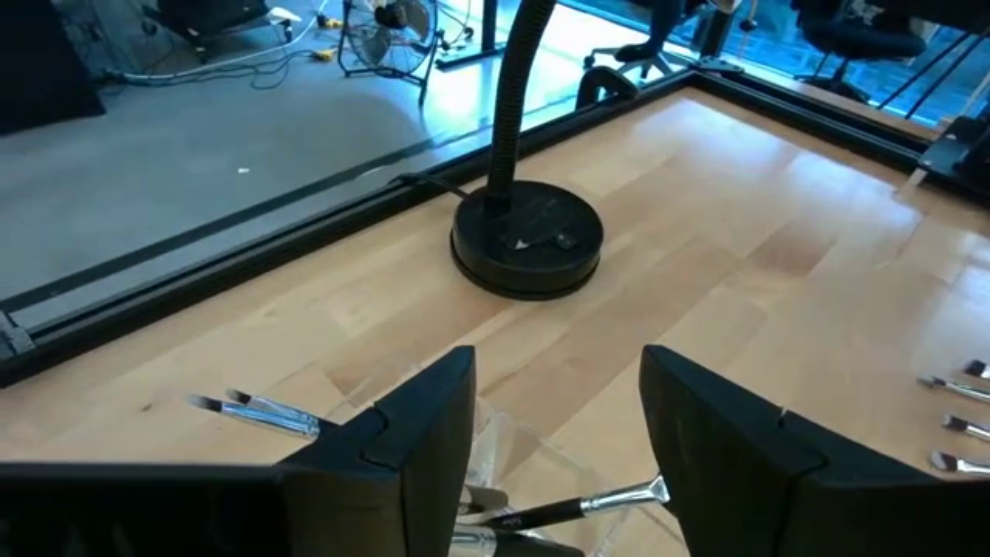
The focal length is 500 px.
Please tell me if, in the camera image, the end effector must shift up or down to be aimed at the dark handle at 554,512.
Down.
Tell me how much farther the gripper must advance to line up with the dark handle at 554,512. Measure in cm. No need to be exact.
7 cm.
Along the approach direction, how far is the brush at 269,420 past the fingertips, in cm? No need to be exact.
7 cm.
